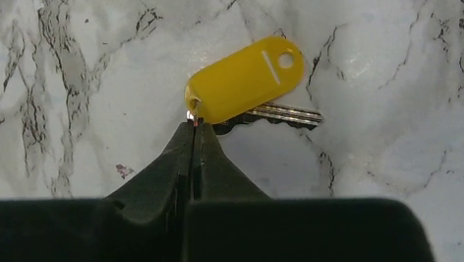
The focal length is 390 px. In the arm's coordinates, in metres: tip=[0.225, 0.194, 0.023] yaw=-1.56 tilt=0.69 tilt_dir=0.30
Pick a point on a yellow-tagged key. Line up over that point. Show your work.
Yellow-tagged key: at (264, 70)
Where the gripper would land: (204, 121)
Offset right in the image ≈ 0.024 m
Offset up in the image ≈ 0.024 m
Image right, in the arm's axes = (cos(yaw), sin(yaw)) = (cos(-1.56), sin(-1.56)) = (0.011, -1.000)
Image up, in the arm's axes = (-sin(yaw), cos(yaw)) = (1.000, 0.011)
Move = offset right × image right + offset up × image up = 0.024 × (0.011, -1.000) + 0.024 × (1.000, 0.011) = (0.024, -0.024) m
Goal = tip + move = (0.225, 0.194) + (0.024, -0.024) = (0.249, 0.170) m
Length of the move = √(0.024² + (-0.024)²) = 0.034 m
Lined up to begin with (within 0.02 m)? 0.034 ≥ 0.02, so no
